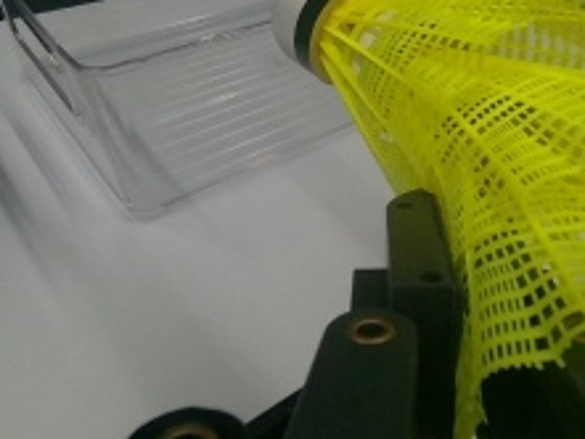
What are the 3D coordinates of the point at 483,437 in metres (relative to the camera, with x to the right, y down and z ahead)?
(0.025, 0.029, 0.073)

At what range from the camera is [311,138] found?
0.309m

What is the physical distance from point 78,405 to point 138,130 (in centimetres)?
10.4

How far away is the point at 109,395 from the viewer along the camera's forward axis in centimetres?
21.4

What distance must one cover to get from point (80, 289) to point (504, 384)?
207 mm

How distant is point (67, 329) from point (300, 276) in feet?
0.292

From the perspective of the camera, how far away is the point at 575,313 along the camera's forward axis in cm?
6.7

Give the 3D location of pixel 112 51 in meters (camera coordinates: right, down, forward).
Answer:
(-0.108, -0.104, 0.375)

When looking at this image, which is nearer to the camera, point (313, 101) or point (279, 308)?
point (279, 308)

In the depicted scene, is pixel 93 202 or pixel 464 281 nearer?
pixel 464 281

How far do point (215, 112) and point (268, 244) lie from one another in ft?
0.204

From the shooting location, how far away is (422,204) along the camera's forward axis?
95 mm

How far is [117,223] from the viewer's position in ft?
0.891

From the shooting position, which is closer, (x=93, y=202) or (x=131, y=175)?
(x=131, y=175)

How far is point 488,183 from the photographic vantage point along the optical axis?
0.283 feet

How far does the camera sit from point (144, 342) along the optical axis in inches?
8.96

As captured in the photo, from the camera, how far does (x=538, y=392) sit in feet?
0.219
